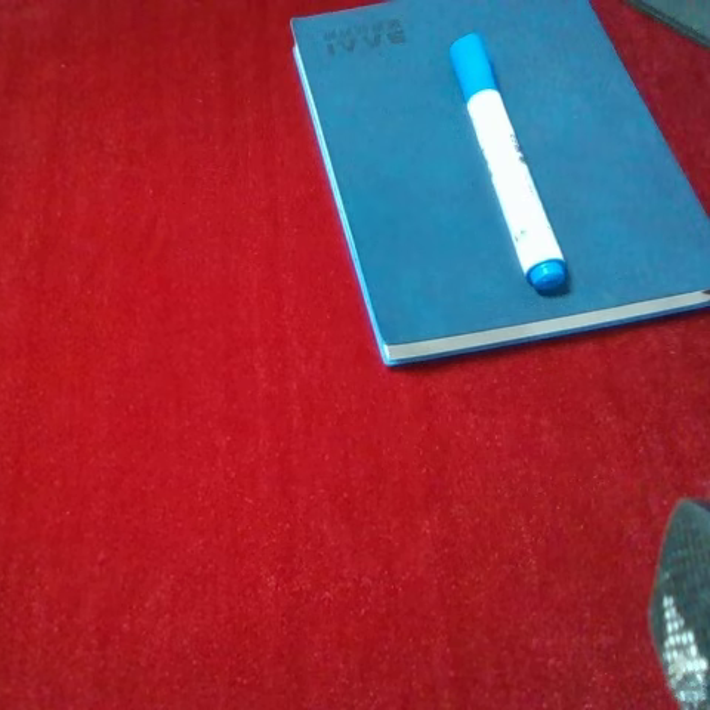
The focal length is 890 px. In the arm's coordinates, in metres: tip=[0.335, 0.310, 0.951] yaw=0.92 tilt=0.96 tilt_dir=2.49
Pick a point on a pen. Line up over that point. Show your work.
Pen: at (540, 258)
Spot straight below the gripper: below the picture
Error right in the picture ≈ 0.120 m
Error up in the picture ≈ 0.192 m
Picture right, in the arm's axes = (cos(yaw), sin(yaw)) = (cos(0.92), sin(0.92)) = (0.606, 0.796)
Picture up, in the arm's axes = (-sin(yaw), cos(yaw)) = (-0.796, 0.606)
Move = error right × picture right + error up × picture up = 0.120 × (0.606, 0.796) + 0.192 × (-0.796, 0.606) = (-0.080, 0.212) m
Target = tip + move = (0.335, 0.310) + (-0.080, 0.212) = (0.255, 0.522) m
Distance to move = √((-0.080)² + 0.212²) = 0.227 m
Lined up before moving (within 0.02 m)? 0.227 ≥ 0.02, so no
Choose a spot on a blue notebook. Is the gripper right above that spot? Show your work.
Blue notebook: at (445, 289)
Spot straight below the gripper: below the picture
Error right in the picture ≈ 0.084 m
Error up in the picture ≈ 0.190 m
Picture right, in the arm's axes = (cos(yaw), sin(yaw)) = (cos(0.92), sin(0.92)) = (0.606, 0.796)
Picture up, in the arm's axes = (-sin(yaw), cos(yaw)) = (-0.796, 0.606)
Move = error right × picture right + error up × picture up = 0.084 × (0.606, 0.796) + 0.190 × (-0.796, 0.606) = (-0.100, 0.182) m
Target = tip + move = (0.335, 0.310) + (-0.100, 0.182) = (0.235, 0.492) m
Distance to move = √((-0.100)² + 0.182²) = 0.208 m
Lined up (within 0.02 m)? 0.208 ≥ 0.02, so no
